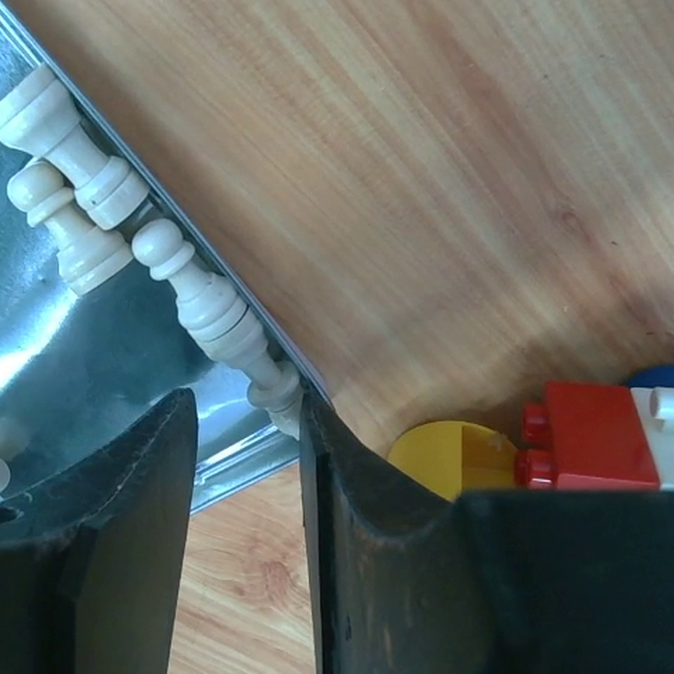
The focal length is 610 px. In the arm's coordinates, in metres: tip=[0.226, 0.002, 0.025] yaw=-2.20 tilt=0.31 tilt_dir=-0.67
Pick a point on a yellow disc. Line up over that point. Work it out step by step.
Yellow disc: pixel (431, 457)
Spot straight below the gripper: (245, 400)
Offset right in the image ≈ 0.048 m
Offset up in the image ≈ -0.017 m
Image right, in the arm's axes = (cos(yaw), sin(yaw)) = (cos(-2.20), sin(-2.20)) = (-0.589, -0.808)
Image up, in the arm's axes = (-sin(yaw), cos(yaw)) = (0.808, -0.589)
Move = offset right × image right + offset up × image up = 0.048 × (-0.589, -0.808) + (-0.017) × (0.808, -0.589) = (-0.042, -0.029) m
Goal = tip + move = (0.226, 0.002) + (-0.042, -0.029) = (0.184, -0.027) m
Length of the move = √((-0.042)² + (-0.029)²) = 0.051 m
Lined up to begin with (within 0.02 m)? 0.051 ≥ 0.02, so no
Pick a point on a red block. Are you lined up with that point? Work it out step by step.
Red block: pixel (591, 437)
Spot straight below the gripper: (245, 400)
Offset right in the image ≈ 0.077 m
Offset up in the image ≈ 0.003 m
Image right, in the arm's axes = (cos(yaw), sin(yaw)) = (cos(-2.20), sin(-2.20)) = (-0.589, -0.808)
Image up, in the arm's axes = (-sin(yaw), cos(yaw)) = (0.808, -0.589)
Move = offset right × image right + offset up × image up = 0.077 × (-0.589, -0.808) + 0.003 × (0.808, -0.589) = (-0.043, -0.064) m
Goal = tip + move = (0.226, 0.002) + (-0.043, -0.064) = (0.183, -0.062) m
Length of the move = √((-0.043)² + (-0.064)²) = 0.077 m
Lined up (within 0.02 m)? 0.077 ≥ 0.02, so no
